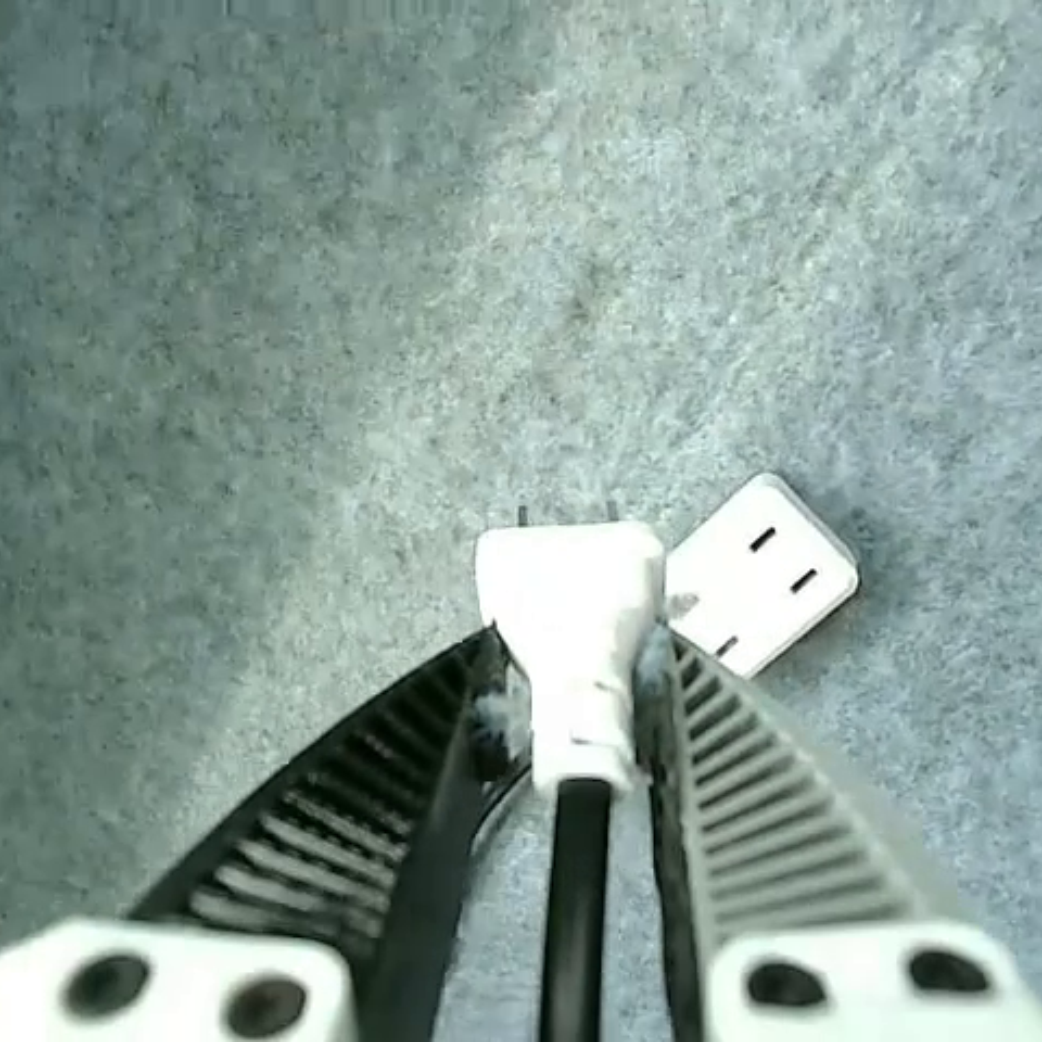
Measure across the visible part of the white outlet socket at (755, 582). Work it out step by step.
Physical size ≈ 3.1 cm
Opposite edges: (703, 524), (803, 635)
Apparent size = √((803 − 703)² + (635 − 524)²) = 149 px
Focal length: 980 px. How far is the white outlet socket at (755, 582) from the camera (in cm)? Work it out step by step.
Distance = focal length × physical size ÷ apparent size = 980 × 3.1 ÷ 149 = 20.4 cm
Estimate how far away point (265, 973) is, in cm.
7.3
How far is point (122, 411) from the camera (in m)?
0.238
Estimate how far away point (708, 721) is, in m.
0.110
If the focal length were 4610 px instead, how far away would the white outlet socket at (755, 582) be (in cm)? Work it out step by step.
Distance = focal length × physical size ÷ apparent size = 4610 × 3.1 ÷ 149 = 95.9 cm
